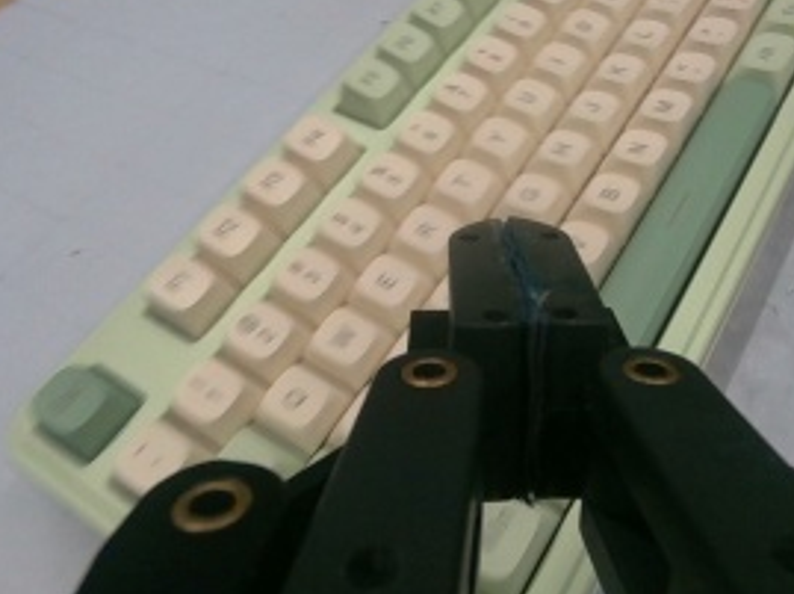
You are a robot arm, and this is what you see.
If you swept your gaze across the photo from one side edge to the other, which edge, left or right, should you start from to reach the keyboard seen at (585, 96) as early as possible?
Right.
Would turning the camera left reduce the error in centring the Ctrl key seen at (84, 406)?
Yes.
